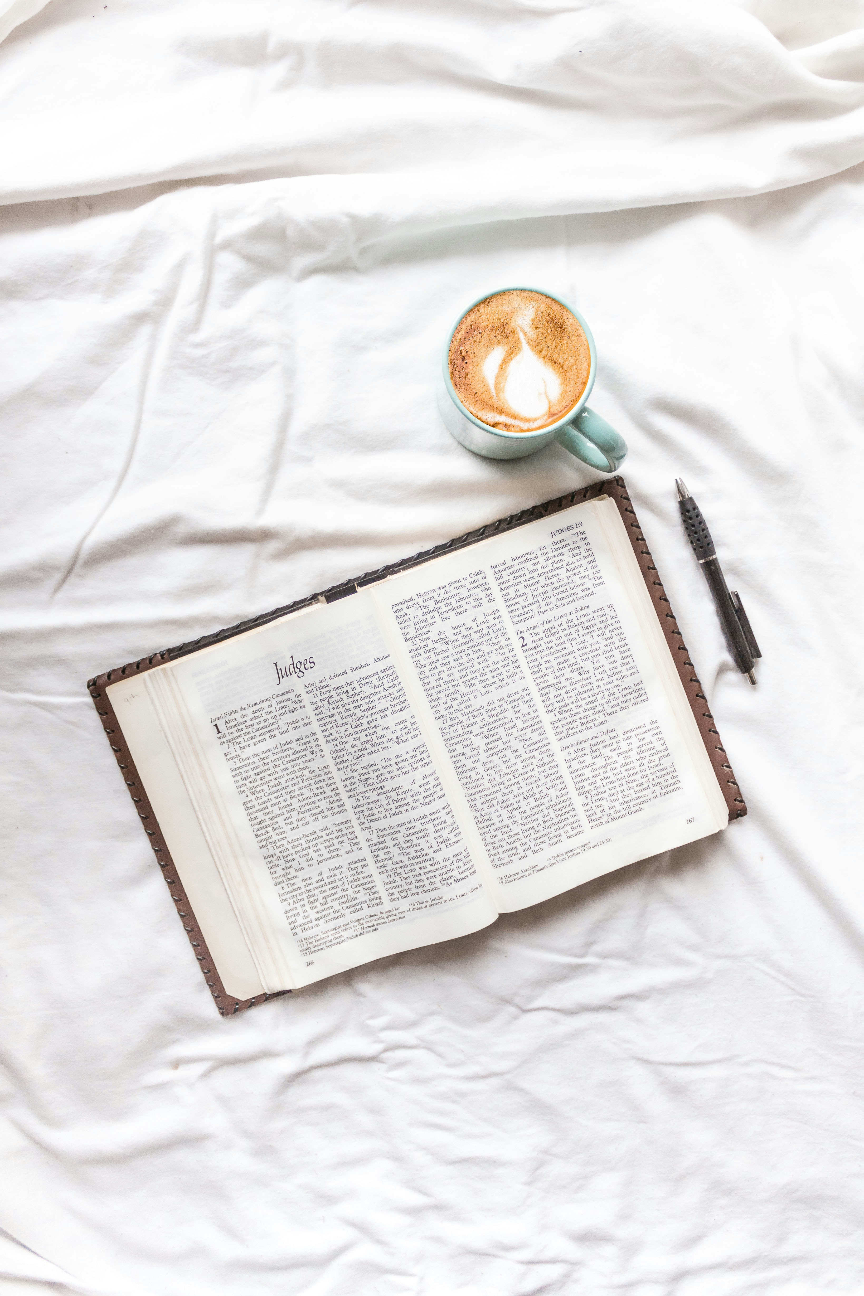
### Tell me the distance between the camera and the black pen at pixel (719, 586).
Options: 645 mm | 385 mm | 229 mm | 1081 mm
645 mm

### Could you check if the book page at pixel (556, 700) is closer to the camera than 1000 mm?
Options: Yes | No
Yes

### What distance separates the open book at pixel (422, 748) from the camera?
Options: 442 mm | 631 mm
631 mm

